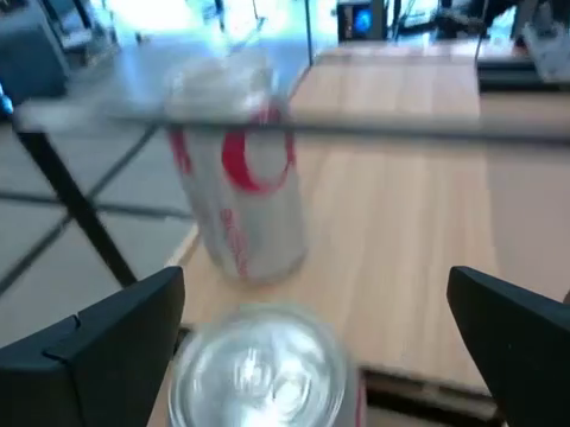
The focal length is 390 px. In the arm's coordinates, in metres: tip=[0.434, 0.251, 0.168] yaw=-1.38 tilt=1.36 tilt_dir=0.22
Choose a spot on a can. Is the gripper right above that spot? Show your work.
Can: at (266, 373)
Spot straight below the gripper: (322, 324)
Error right in the picture ≈ -0.018 m
Error up in the picture ≈ -0.013 m
Picture right, in the arm's axes = (cos(yaw), sin(yaw)) = (cos(-1.38), sin(-1.38)) = (0.190, -0.982)
Picture up, in the arm's axes = (-sin(yaw), cos(yaw)) = (0.982, 0.190)
Move = error right * picture right + error up * picture up = -0.018 * (0.190, -0.982) + (-0.013) * (0.982, 0.190) = (-0.016, 0.015) m
New position = tip + move = (0.434, 0.251) + (-0.016, 0.015) = (0.418, 0.266) m
Length of the move = sqrt((-0.016)^2 + 0.015^2) = 0.022 m
Lined up (within 0.02 m)? 0.022 >= 0.02, so no
